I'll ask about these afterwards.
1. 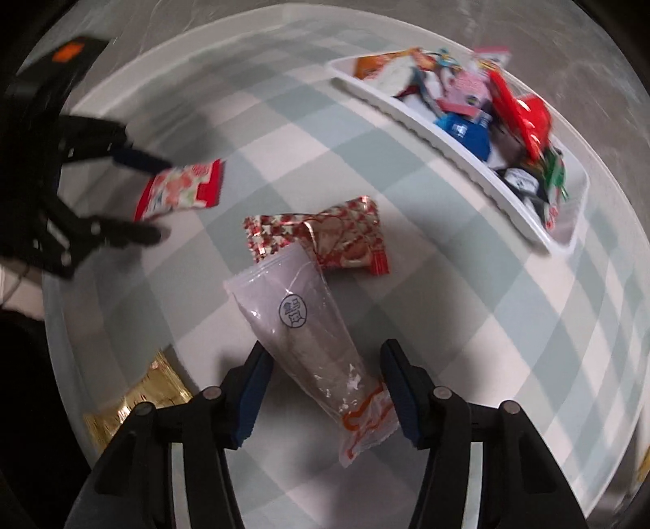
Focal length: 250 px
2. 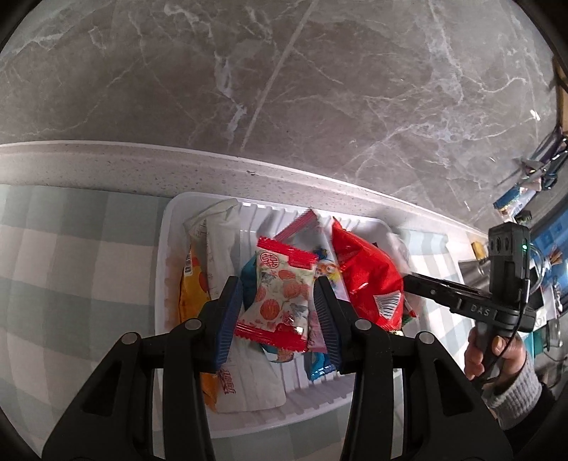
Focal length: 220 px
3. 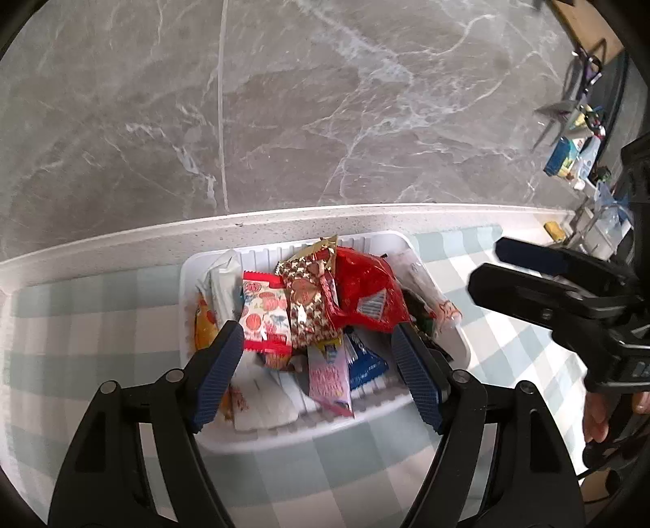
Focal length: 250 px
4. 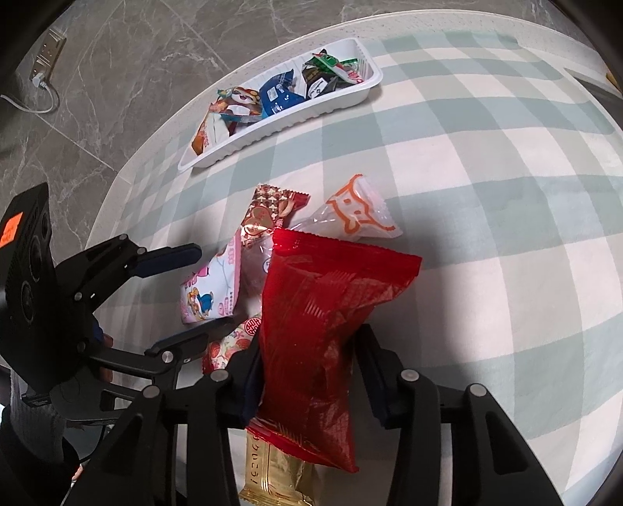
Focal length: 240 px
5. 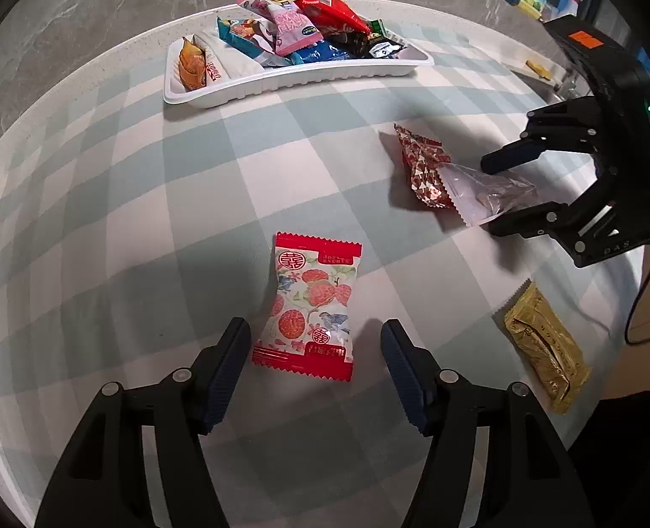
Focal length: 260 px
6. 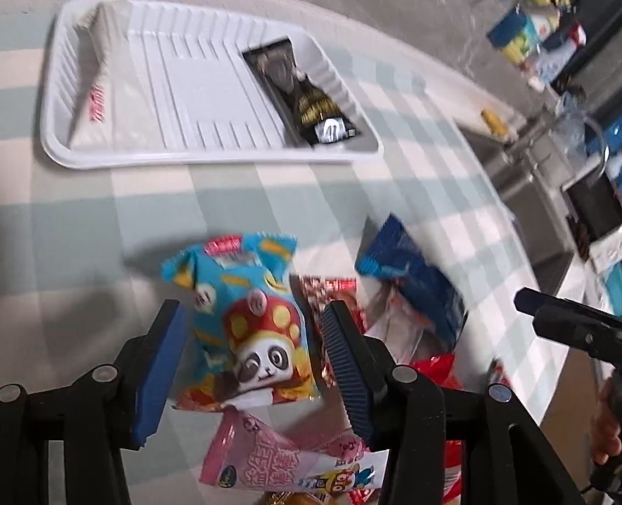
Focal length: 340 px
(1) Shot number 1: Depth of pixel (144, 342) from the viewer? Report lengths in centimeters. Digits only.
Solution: 12.2
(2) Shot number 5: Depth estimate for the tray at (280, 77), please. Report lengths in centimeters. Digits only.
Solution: 18.4
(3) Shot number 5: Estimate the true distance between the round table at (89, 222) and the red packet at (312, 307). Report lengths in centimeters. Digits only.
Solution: 18.5
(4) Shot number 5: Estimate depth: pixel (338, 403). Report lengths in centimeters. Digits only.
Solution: 12.0
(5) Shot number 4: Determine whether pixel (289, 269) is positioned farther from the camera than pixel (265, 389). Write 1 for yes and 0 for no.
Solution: 1
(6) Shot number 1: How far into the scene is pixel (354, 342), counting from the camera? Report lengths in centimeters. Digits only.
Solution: 12.5
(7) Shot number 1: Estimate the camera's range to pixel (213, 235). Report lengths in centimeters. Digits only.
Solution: 14.5
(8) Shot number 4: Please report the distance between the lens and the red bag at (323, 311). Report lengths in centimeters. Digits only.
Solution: 9.0
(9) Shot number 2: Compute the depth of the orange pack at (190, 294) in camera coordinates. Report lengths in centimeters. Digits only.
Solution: 13.5
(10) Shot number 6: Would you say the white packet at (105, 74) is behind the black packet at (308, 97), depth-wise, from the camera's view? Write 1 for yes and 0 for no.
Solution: 0
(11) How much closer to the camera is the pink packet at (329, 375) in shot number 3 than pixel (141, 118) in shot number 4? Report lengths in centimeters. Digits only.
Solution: 17.1
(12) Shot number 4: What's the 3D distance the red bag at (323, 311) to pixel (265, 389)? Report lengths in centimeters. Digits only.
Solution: 4.0
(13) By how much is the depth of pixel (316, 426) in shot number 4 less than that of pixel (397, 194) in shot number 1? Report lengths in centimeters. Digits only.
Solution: 7.8
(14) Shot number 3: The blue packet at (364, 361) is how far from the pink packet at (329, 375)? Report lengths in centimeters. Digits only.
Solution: 4.7
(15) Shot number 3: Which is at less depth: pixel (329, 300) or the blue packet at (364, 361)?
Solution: pixel (329, 300)
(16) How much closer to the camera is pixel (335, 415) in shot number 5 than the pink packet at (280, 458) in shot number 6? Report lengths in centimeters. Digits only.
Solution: 3.0
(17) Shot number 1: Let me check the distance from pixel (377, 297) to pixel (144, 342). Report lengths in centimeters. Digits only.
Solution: 14.5
